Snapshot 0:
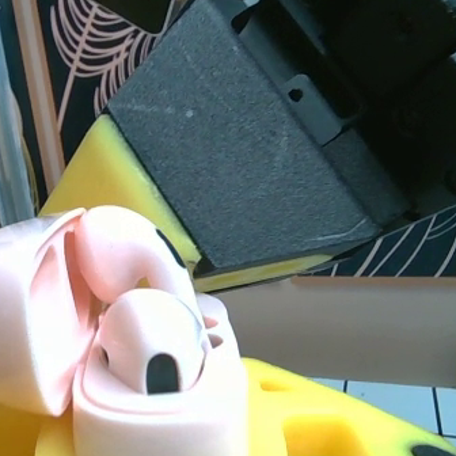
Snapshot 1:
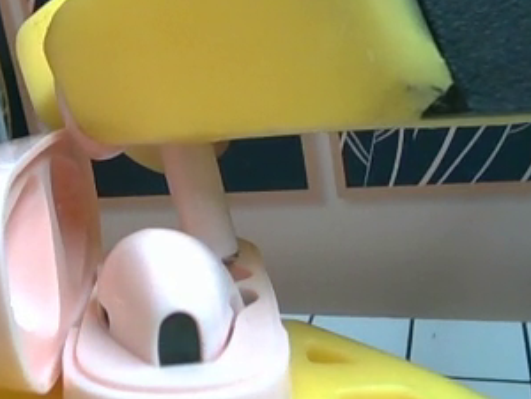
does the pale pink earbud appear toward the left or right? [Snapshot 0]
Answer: Left.
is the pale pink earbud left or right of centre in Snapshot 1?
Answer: Left.
